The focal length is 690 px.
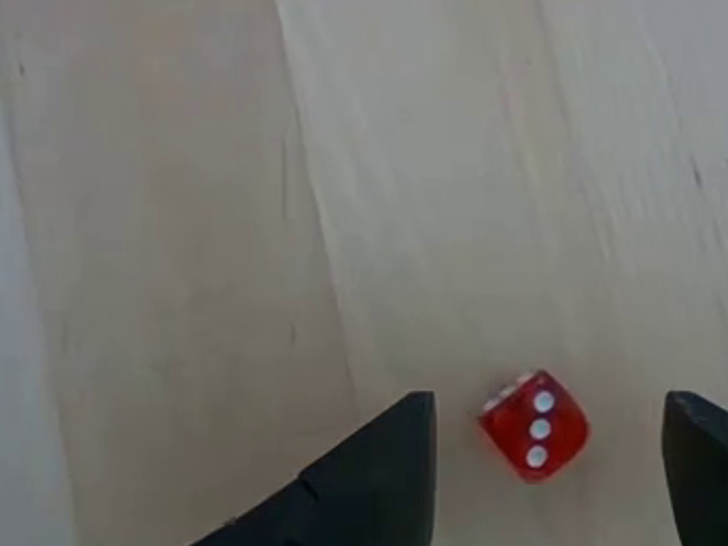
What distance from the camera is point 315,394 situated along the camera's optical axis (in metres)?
0.112

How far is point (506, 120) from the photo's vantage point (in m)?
0.116

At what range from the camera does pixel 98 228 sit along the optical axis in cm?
11.8

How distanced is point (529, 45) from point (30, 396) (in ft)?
0.325

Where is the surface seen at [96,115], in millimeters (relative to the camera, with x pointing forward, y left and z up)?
(121, 42, 25)

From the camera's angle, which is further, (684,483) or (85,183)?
(85,183)

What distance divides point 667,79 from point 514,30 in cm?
2.8

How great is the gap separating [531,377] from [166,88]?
7.6cm

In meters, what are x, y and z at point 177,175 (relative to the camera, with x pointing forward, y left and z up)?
(0.119, 0.029, 0.016)

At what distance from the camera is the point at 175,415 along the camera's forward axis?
0.114 metres

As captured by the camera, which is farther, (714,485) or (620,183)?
(620,183)

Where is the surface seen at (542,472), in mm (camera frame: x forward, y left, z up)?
(101, -27, -30)

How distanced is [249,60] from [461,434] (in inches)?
2.80

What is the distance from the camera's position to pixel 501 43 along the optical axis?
0.118 meters

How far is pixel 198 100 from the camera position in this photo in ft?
0.394

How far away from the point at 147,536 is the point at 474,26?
0.324 ft

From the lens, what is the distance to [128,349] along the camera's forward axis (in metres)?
0.115

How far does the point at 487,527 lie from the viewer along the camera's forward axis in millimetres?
108

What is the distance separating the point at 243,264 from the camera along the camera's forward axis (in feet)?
0.380

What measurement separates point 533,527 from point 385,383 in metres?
0.034
